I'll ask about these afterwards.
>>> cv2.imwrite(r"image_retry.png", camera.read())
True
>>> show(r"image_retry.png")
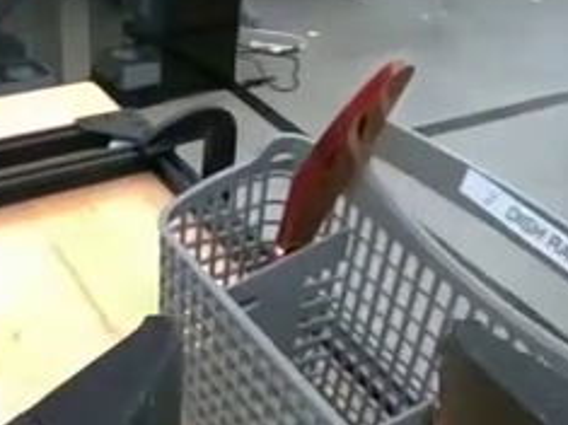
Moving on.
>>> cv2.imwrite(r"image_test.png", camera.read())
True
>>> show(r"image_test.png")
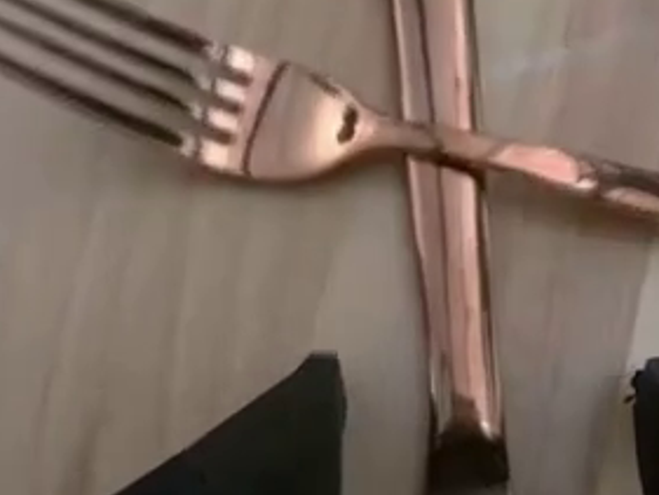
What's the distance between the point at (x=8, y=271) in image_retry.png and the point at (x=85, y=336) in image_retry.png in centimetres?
9.2 cm
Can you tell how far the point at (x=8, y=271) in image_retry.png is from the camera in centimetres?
56.6 cm
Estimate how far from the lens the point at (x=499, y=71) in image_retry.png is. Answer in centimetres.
313.2 cm
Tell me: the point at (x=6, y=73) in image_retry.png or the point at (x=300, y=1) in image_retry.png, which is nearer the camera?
The point at (x=6, y=73) in image_retry.png
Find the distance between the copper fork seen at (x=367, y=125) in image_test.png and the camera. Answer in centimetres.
11.2 cm
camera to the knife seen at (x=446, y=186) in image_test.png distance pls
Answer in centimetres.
11.0 cm
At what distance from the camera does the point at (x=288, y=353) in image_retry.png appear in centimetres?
44.9 cm
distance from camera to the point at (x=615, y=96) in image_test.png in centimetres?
11.5 cm
